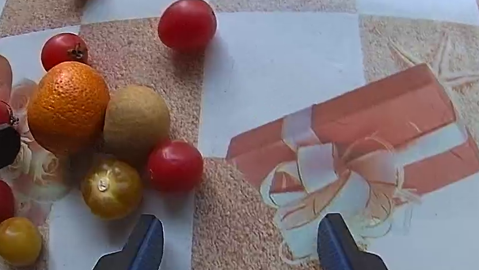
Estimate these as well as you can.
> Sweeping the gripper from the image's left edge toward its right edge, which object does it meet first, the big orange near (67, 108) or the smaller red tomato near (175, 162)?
the big orange
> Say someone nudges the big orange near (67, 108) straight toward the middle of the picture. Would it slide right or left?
right
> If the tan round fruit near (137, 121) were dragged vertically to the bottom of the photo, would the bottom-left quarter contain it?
yes
